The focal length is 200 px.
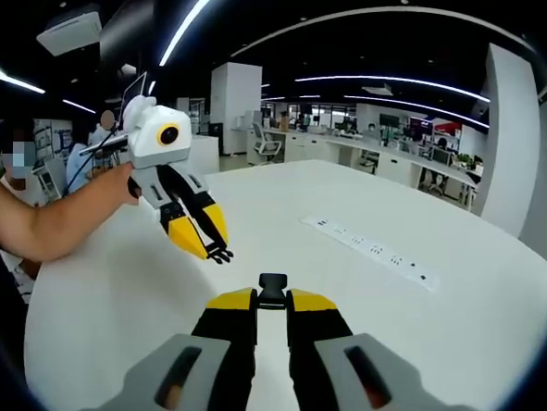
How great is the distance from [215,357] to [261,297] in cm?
7.0

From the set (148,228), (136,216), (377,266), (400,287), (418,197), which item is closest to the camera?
(400,287)

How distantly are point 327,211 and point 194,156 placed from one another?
1830mm

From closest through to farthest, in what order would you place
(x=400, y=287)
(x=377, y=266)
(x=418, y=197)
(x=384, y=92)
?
(x=400, y=287) → (x=377, y=266) → (x=418, y=197) → (x=384, y=92)

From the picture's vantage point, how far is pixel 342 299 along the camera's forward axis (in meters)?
0.214

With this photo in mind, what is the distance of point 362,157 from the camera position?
9.933 feet

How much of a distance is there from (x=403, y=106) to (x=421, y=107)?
59.6cm

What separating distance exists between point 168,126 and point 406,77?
4946mm

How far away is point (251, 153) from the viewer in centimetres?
376.7

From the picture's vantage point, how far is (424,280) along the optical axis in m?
0.226

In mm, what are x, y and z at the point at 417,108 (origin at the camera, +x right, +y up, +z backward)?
(4013, 2687, -3812)

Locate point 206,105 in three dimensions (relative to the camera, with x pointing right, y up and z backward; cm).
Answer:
(-192.2, 290.9, -488.4)

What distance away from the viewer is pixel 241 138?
179.72 inches

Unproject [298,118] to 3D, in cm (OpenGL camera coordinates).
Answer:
(66.4, 229.6, -479.7)

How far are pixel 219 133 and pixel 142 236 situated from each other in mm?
4694

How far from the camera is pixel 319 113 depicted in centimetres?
475.4

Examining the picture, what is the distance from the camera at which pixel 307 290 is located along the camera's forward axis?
0.231 metres

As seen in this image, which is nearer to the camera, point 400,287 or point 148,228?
point 400,287

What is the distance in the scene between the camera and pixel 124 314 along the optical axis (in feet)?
0.517

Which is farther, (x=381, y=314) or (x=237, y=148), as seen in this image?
(x=237, y=148)

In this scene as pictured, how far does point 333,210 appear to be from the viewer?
0.452 m

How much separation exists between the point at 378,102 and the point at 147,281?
604.6 cm

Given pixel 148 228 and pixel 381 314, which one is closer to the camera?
pixel 381 314
